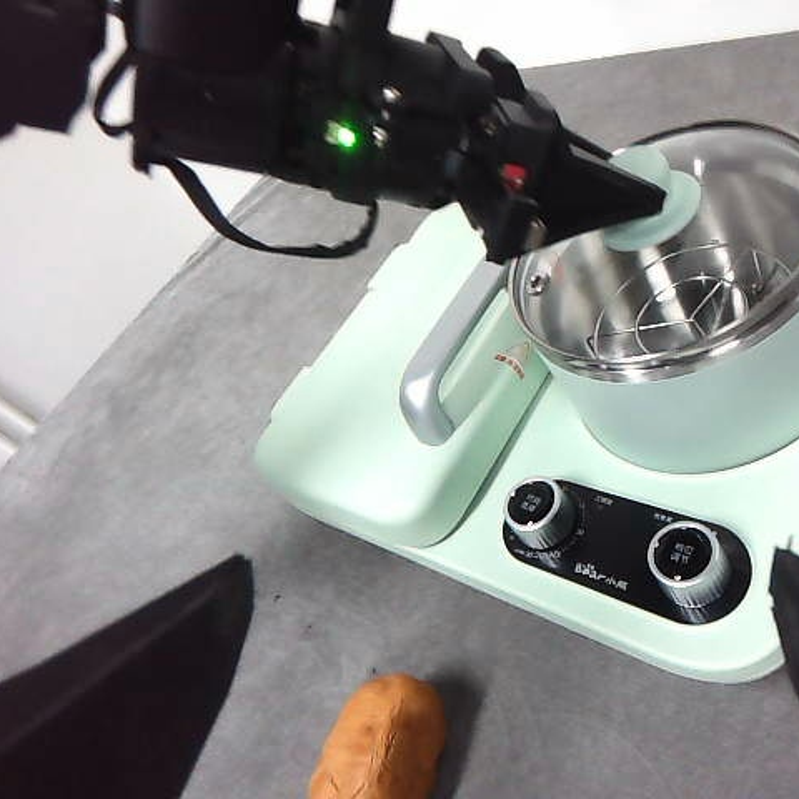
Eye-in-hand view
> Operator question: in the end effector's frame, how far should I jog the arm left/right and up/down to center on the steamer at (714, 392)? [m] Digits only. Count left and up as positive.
-0.088, -0.044
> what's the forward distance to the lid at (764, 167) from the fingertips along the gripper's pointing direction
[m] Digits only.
0.271
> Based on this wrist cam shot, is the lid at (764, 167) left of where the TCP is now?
Nope.
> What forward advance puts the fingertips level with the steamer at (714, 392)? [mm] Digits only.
201
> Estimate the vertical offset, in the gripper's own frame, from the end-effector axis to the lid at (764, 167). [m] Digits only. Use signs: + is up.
0.044
